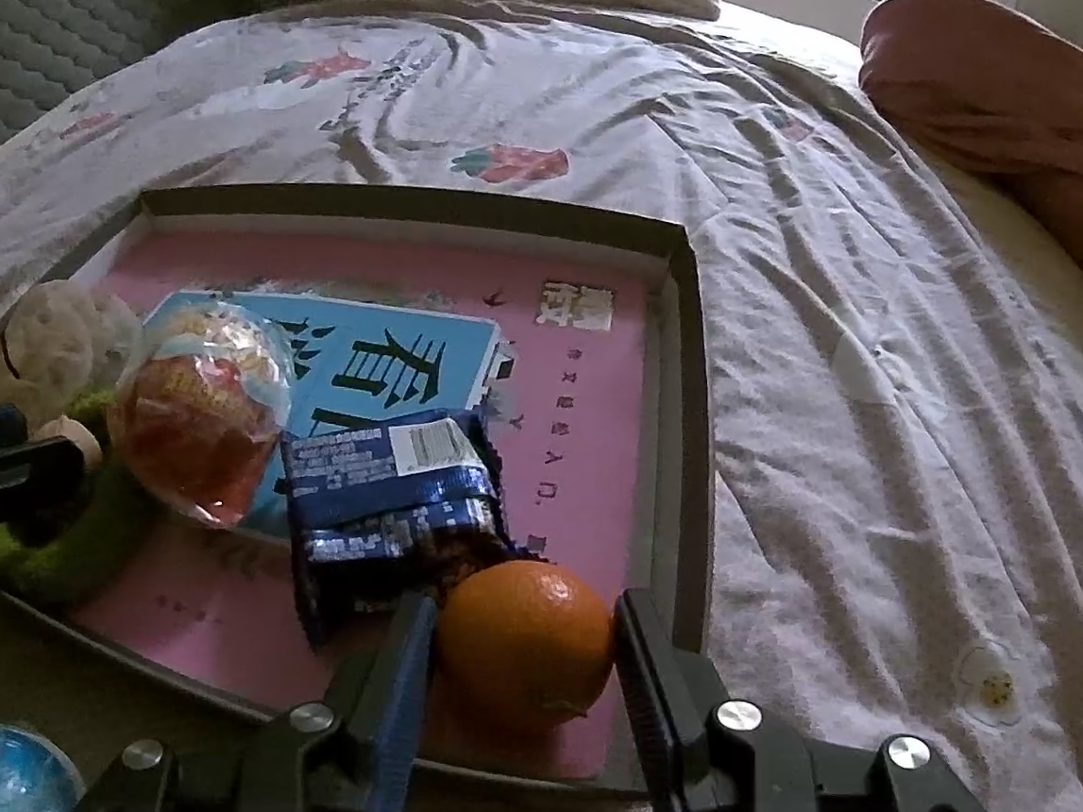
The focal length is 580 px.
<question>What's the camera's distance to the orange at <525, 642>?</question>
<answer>9.9 cm</answer>
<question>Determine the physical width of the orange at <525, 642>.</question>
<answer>3.3 cm</answer>
